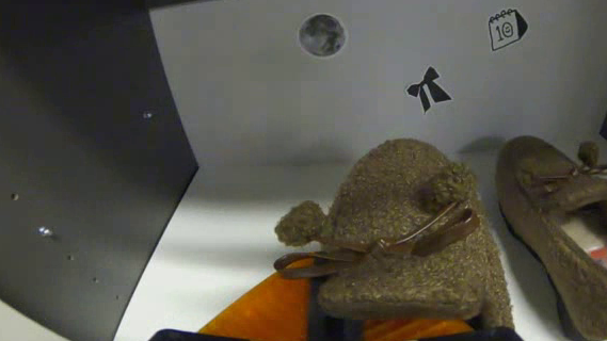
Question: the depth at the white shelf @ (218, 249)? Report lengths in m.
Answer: 0.292m

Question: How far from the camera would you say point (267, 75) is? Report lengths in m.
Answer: 0.296m

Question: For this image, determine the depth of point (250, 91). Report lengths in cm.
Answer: 30.8cm

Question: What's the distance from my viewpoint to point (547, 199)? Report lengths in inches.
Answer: 7.1in

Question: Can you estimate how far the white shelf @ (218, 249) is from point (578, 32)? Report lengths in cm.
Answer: 42.1cm

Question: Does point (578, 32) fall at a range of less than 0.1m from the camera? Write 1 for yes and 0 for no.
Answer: 0

